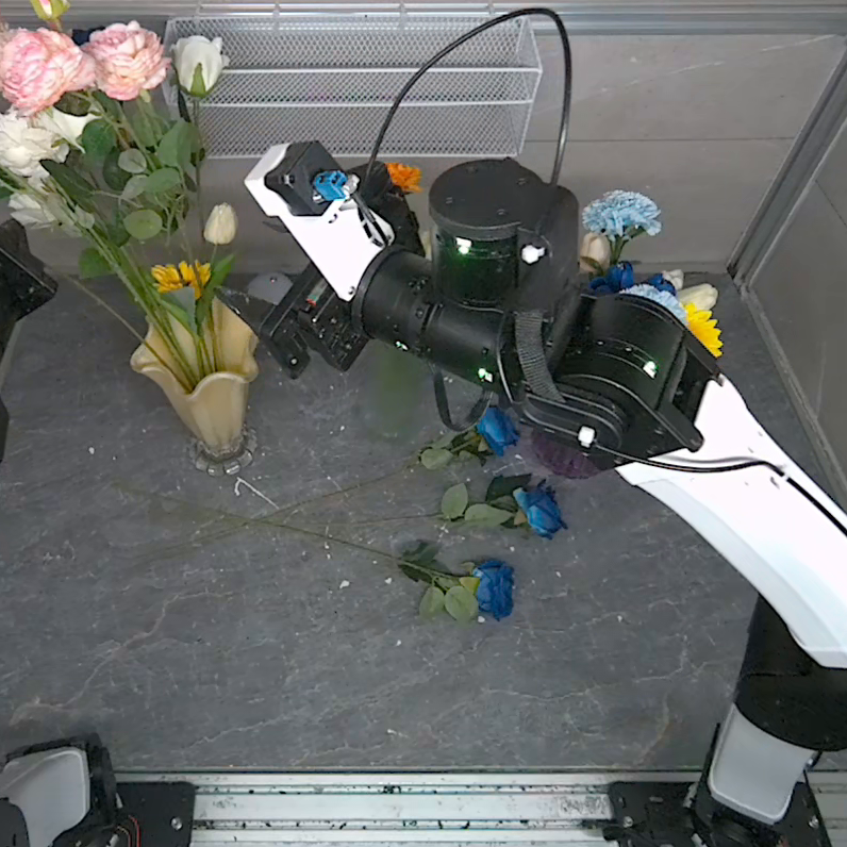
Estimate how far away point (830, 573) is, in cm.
40.9
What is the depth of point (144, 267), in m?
0.861
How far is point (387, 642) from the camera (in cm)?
87.2
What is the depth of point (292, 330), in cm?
47.2
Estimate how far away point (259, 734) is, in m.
0.809
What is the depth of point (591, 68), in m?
1.006
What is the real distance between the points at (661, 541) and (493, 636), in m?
0.250
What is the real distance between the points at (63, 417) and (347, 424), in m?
0.389
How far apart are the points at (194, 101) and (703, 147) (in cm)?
74.0
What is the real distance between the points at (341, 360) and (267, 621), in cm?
50.8
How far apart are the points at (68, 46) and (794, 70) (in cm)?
90.5
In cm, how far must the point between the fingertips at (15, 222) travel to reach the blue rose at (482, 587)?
61.5
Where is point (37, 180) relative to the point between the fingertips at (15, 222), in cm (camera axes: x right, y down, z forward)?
0.0, -4.9, 5.3
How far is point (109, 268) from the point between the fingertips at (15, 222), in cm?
12.1
